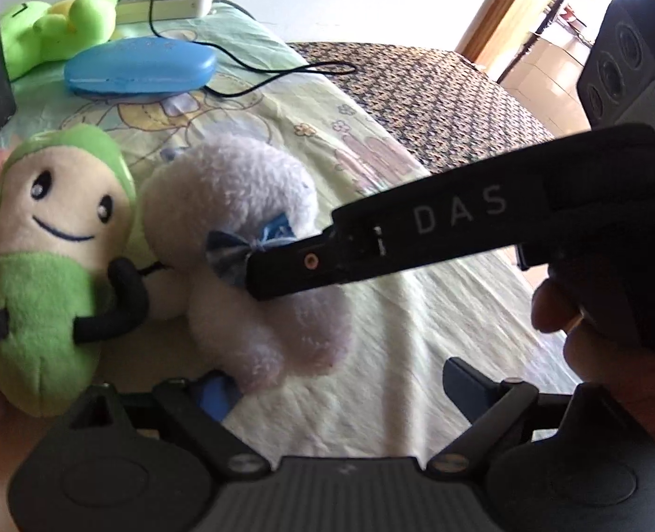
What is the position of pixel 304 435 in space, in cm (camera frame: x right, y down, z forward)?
(-1.1, 7.7, 14.7)

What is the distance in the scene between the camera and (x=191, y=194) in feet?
0.39

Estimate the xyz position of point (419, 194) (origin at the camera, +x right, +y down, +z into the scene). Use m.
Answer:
(0.019, -0.015, 0.070)

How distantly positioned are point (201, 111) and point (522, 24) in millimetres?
1269

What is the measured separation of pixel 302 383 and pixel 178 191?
0.10 m

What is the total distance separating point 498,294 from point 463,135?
0.49 metres

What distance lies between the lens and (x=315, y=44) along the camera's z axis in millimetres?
637

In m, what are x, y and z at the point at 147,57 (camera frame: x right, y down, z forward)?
(-0.150, -0.170, 0.220)

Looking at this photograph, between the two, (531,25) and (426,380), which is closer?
(426,380)

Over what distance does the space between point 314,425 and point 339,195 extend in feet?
0.48

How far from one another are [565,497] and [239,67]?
0.36m

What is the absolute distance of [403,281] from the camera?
0.679 feet

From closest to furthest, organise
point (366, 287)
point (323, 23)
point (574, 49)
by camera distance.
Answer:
point (366, 287)
point (323, 23)
point (574, 49)

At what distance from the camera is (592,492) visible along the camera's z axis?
0.128 feet

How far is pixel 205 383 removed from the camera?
0.11 metres

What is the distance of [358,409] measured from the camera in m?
0.16

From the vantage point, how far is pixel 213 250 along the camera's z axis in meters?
0.12

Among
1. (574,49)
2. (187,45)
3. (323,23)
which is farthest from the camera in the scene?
(574,49)

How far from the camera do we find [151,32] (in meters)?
0.30

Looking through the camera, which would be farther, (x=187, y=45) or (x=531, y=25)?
(x=531, y=25)

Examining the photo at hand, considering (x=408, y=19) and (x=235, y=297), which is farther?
(x=408, y=19)

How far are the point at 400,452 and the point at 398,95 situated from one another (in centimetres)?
63.1

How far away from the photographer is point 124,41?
22.1 cm
